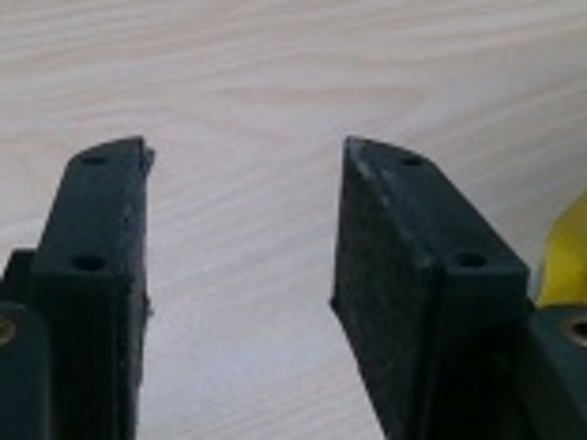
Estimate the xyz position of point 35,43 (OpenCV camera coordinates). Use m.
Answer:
(-0.081, -0.056, 0.248)

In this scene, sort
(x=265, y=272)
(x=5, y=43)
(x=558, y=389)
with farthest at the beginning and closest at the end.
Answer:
(x=5, y=43)
(x=265, y=272)
(x=558, y=389)

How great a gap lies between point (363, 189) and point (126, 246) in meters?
0.036

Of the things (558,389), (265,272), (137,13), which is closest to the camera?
(558,389)

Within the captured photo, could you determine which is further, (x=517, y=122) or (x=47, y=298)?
(x=517, y=122)

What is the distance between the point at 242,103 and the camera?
253 millimetres

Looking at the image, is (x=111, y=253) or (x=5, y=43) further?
(x=5, y=43)

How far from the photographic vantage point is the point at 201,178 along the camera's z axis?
0.757ft

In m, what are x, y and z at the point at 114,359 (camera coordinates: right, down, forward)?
(-0.018, 0.014, 0.081)

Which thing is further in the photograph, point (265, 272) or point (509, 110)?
point (509, 110)

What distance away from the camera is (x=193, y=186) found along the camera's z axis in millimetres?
228

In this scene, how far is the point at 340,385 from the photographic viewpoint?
0.202 m

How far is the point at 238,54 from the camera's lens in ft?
0.874

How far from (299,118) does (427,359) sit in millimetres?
175

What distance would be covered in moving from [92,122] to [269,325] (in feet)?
0.264

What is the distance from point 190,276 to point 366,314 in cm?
11.2

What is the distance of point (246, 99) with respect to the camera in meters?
0.254

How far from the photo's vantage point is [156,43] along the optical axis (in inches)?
10.26

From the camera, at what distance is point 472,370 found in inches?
3.41

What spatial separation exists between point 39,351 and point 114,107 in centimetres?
17.8

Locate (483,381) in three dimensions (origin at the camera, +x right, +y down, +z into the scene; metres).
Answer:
(0.019, 0.017, 0.087)

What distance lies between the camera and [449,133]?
0.876 ft
